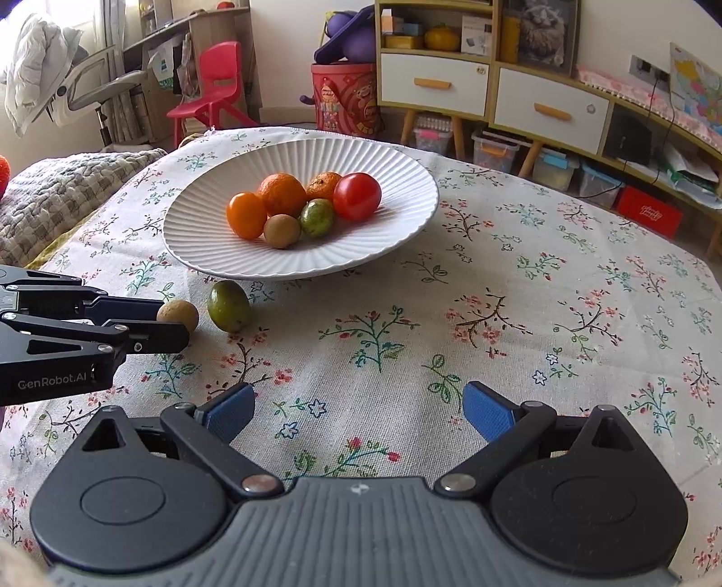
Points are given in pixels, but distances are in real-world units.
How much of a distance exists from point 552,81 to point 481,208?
844 mm

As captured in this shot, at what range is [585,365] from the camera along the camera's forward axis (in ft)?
0.58

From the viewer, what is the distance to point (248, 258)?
8.29 inches

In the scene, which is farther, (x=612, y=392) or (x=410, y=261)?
(x=410, y=261)

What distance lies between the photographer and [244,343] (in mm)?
195

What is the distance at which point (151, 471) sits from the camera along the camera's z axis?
0.05 metres

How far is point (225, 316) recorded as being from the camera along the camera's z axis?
187mm

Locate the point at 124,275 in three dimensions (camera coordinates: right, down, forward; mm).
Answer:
(-206, -28, 242)

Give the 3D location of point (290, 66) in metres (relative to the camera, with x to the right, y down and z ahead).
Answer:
(-0.326, -1.151, 1.285)

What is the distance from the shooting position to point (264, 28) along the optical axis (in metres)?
1.16

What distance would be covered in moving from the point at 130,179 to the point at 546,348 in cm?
50.5

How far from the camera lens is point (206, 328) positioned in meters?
0.20

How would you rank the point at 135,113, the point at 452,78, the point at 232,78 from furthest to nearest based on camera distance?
the point at 135,113, the point at 232,78, the point at 452,78

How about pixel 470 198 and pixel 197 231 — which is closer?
pixel 197 231

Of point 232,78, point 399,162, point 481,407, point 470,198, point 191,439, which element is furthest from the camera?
point 232,78

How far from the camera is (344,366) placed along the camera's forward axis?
0.592 ft

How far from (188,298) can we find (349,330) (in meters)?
0.12

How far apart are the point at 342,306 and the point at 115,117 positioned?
2.16 metres

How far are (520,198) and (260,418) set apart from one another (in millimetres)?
321

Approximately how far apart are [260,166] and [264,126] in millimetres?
1477

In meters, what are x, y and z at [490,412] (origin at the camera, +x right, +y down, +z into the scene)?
(0.044, 0.036, 0.104)

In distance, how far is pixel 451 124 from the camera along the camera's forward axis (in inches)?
39.67

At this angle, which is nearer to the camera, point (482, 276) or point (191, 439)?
point (191, 439)
